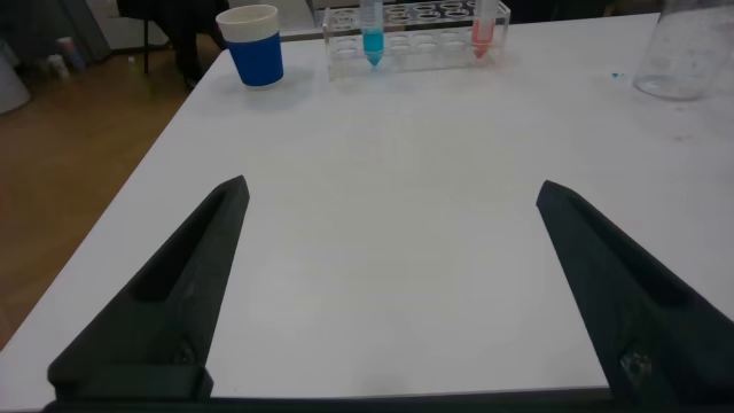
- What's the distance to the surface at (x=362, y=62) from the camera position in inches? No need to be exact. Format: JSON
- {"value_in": 20}
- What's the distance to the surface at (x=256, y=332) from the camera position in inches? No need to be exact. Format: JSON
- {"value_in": 10}
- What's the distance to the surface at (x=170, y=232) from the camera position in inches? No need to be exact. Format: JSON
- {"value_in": 12}
